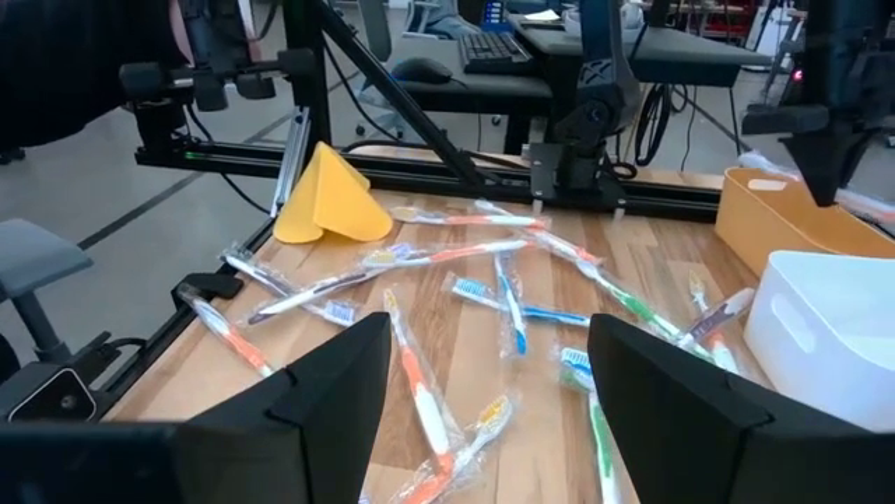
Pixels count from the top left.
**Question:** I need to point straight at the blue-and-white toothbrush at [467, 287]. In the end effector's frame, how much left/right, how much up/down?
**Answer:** Move 0.3 inches to the right and 5.1 inches down.

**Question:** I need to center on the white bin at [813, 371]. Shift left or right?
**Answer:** Right, I think.

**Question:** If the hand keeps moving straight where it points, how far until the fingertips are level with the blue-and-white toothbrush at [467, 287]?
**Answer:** About 12.0 inches, forward only.

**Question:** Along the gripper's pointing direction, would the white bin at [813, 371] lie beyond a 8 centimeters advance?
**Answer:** yes

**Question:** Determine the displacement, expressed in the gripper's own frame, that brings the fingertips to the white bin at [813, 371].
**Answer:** Using the gripper's own axes, the move from the fingertips to the white bin at [813, 371] is 9.6 inches to the right, 5.2 inches down and 6.7 inches forward.

